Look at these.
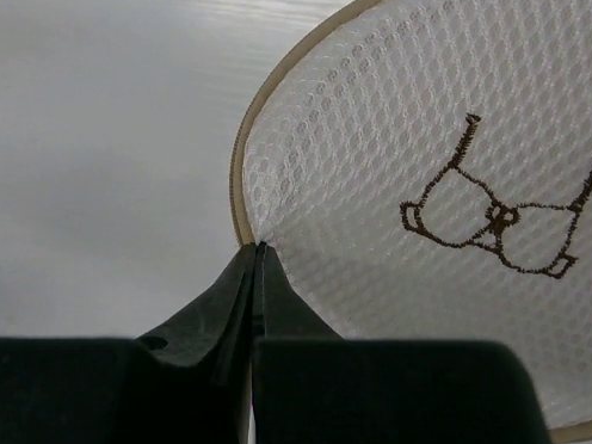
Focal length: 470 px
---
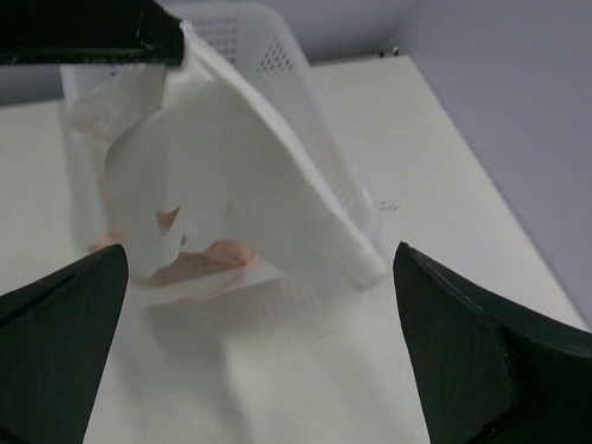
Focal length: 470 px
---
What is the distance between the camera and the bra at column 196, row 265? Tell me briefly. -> Maybe 39.2 cm.
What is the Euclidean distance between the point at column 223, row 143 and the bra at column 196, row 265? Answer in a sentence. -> It comes to 21.1 cm.
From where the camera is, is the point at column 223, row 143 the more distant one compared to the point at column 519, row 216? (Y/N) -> N
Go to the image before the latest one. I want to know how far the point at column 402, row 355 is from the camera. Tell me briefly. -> Somewhere near 3.4 cm.
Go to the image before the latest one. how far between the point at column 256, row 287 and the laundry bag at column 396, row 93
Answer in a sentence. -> My estimate is 7.8 cm.
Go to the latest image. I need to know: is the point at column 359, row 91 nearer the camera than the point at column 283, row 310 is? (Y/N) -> N
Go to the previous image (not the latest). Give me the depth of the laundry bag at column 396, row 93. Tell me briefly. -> Looks like 14.5 cm.
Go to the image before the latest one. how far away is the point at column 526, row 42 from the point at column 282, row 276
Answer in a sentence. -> I'd say 9.9 cm.
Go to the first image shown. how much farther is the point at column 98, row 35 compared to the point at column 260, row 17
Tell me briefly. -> Around 3.7 cm deeper.
